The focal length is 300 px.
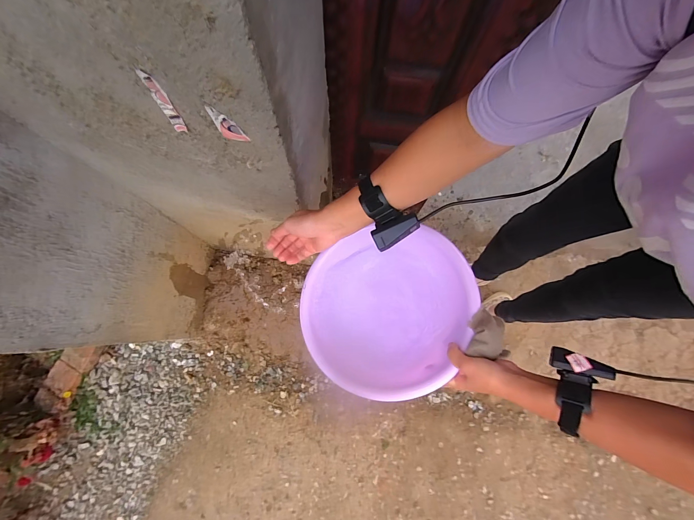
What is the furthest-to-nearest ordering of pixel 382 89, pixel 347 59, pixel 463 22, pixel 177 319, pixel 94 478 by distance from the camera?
pixel 94 478
pixel 177 319
pixel 382 89
pixel 347 59
pixel 463 22

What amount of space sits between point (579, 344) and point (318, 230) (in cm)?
124.5

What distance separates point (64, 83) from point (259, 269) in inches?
33.77

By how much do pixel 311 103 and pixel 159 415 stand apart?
1.287m

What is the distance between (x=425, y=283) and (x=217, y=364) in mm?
954

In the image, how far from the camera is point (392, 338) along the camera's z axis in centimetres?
62.6

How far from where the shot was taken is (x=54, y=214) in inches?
20.73

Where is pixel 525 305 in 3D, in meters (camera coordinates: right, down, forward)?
(0.546, 0.138, 0.912)

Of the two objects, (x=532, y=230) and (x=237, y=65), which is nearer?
(x=237, y=65)

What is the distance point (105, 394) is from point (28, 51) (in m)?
1.308

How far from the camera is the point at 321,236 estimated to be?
1.551 feet

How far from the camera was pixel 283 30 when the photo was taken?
1.068 feet

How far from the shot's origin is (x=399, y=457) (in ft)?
3.867

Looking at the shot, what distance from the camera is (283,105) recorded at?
36.9 cm

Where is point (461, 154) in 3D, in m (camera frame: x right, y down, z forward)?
(0.137, -0.127, 0.358)

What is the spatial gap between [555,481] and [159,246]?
1644 mm

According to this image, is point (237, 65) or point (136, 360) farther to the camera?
point (136, 360)

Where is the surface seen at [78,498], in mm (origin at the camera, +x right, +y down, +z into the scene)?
(-1052, 934, 1170)

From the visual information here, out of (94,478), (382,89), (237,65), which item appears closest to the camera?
(237,65)

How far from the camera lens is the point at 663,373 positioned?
3.733ft

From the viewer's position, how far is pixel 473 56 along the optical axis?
54.1 centimetres

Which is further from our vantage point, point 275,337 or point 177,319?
point 275,337

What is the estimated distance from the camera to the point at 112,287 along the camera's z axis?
2.240 ft
